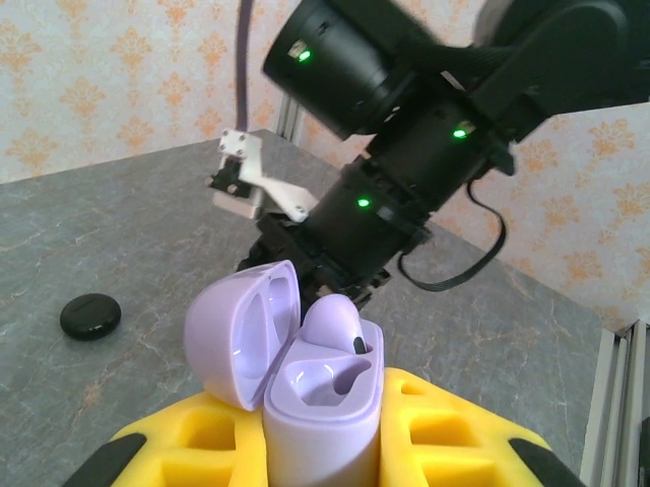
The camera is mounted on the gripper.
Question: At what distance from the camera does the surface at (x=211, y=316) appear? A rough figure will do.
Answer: ~3 inches

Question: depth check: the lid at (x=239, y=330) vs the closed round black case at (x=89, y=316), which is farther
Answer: The closed round black case

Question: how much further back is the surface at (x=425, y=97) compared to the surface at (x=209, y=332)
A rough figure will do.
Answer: ~6 inches

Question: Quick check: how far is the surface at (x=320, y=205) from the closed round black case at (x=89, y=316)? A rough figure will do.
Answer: ~10 inches

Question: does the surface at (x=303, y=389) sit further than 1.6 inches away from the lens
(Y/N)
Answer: Y

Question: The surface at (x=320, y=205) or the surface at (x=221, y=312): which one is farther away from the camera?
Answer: The surface at (x=320, y=205)

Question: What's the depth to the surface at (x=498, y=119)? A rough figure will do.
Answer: ~7 inches

